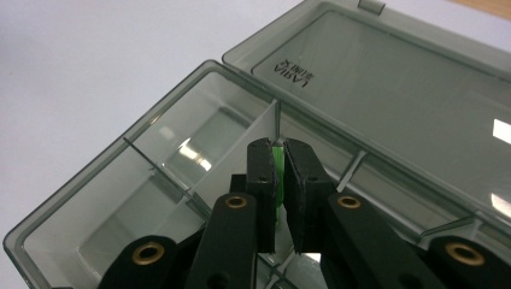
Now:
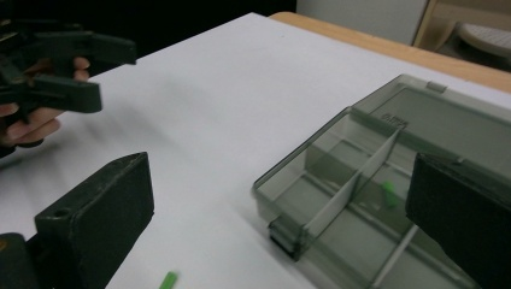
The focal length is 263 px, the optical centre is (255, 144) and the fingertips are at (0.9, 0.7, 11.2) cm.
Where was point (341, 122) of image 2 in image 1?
[205, 84]
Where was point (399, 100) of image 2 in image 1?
[314, 33]
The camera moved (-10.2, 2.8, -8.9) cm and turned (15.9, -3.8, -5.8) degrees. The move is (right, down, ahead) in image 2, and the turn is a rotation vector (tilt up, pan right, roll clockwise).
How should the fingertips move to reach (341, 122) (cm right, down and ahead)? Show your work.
In image 1: (205, 84)
Lens distortion: small
Corrected for the turn = (205, 84) rotated by (-15.9, 3.8, 5.8) degrees = (226, 154)
Disparity in x = 226 − 341 = -115 px
Pixels from centre = 226 − 255 = -29 px
Depth = (focal length × move right − pixels from centre × move ahead) ÷ disparity = (263 × (-10.2) − (-29) × (-8.9)) ÷ (-115) = (-2682.6 − 258.1) ÷ (-115) = -2940.7 ÷ (-115) = 25.6 cm
Right of the camera = (x − centre x) × depth ÷ focal length = (341 − 255) × 25.6 ÷ 263 = 8.4 cm
Down from the camera = (y − centre y) × depth ÷ focal length = (122 − 144) × 25.6 ÷ 263 = -2.1 cm
From the fingertips = (right, down, depth) − fingertips = (8.4, -2.1, 25.6) − (0.9, 0.7, 11.2) = (7.5, -2.8, 14.4) cm
Between the fingers? no
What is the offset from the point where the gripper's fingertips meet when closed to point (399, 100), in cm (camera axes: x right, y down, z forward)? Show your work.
In image 1: (314, 33)
Lens distortion: small
Corrected for the turn = (314, 33) rotated by (-15.9, 3.8, 5.8) degrees = (335, 117)
Disparity in x = 335 − 399 = -64 px
Pixels from centre = 335 − 255 = 80 px
Depth = (focal length × move right − pixels from centre × move ahead) ÷ disparity = (263 × (-10.2) − 80 × (-8.9)) ÷ (-64) = (-2682.6 − (-712)) ÷ (-64) = -1970.6 ÷ (-64) = 30.8 cm
Right of the camera ≈ 17.1 cm
Down from the camera ≈ -5.2 cm
From the fingertips = (right, down, depth) − fingertips = (17.1, -5.2, 30.8) − (0.9, 0.7, 11.2) = (16.2, -5.9, 19.6) cm
Between the fingers? no
